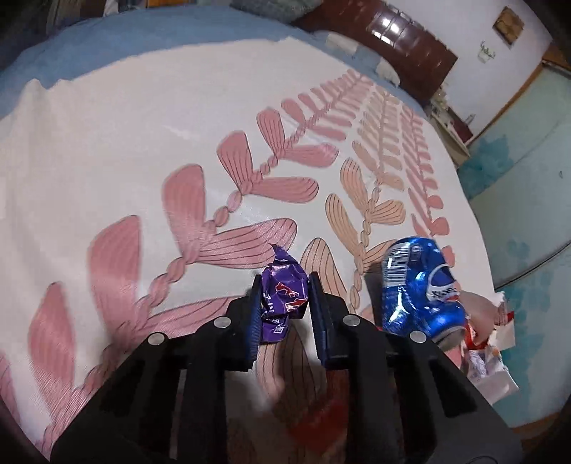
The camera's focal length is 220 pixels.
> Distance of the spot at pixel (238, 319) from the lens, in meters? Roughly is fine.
Maybe 0.08 m.
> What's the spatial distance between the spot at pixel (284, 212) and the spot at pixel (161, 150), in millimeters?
Best guess: 116 mm.
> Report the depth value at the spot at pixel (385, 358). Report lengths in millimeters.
About 57 mm from the camera.
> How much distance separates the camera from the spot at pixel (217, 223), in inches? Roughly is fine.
That's 6 in.
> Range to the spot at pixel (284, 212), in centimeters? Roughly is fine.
The depth is 17 cm.
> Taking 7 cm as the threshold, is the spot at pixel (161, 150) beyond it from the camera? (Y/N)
Y.
